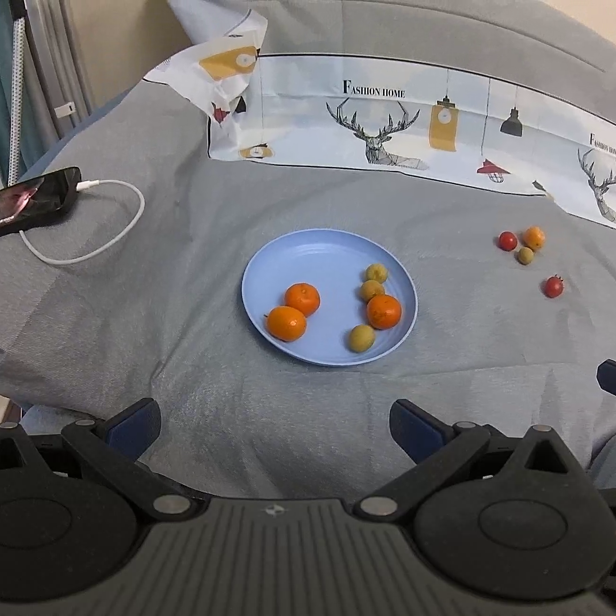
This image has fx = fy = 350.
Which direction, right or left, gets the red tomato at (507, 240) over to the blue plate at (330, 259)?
left
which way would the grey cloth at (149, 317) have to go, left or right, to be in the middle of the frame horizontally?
right
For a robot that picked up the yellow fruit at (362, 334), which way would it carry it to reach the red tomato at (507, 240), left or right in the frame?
right
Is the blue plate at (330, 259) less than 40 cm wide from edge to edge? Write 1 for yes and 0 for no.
1
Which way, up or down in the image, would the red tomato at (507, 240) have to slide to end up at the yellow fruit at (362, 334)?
down
